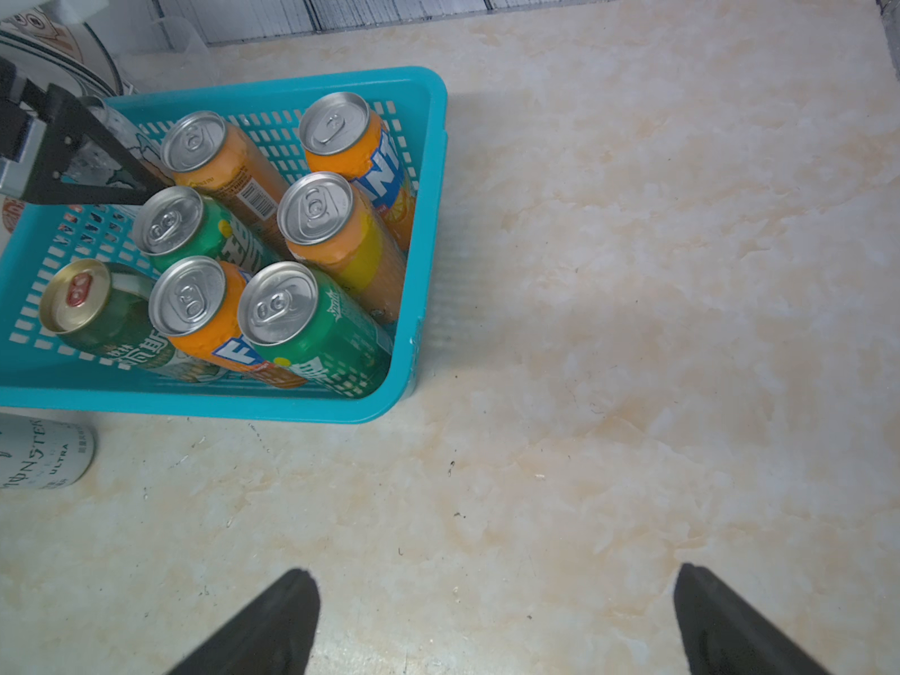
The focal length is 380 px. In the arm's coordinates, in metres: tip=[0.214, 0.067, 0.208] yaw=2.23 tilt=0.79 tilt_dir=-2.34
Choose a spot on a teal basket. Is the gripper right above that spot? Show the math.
Teal basket: pixel (263, 106)
Where the gripper would land: (538, 519)
Gap right in the image ≈ -0.226 m
Gap up in the image ≈ 0.314 m
Image right, in the arm's axes = (cos(yaw), sin(yaw)) = (cos(2.23), sin(2.23)) = (-0.612, 0.790)
Image up, in the arm's axes = (-sin(yaw), cos(yaw)) = (-0.790, -0.612)
Move = gap right × image right + gap up × image up = -0.226 × (-0.612, 0.790) + 0.314 × (-0.790, -0.612) = (-0.110, -0.371) m
Goal = tip + move = (0.214, 0.067) + (-0.110, -0.371) = (0.104, -0.304) m
Distance to move = √((-0.110)² + (-0.371)²) = 0.387 m
Lined up (within 0.02 m)? 0.387 ≥ 0.02, so no
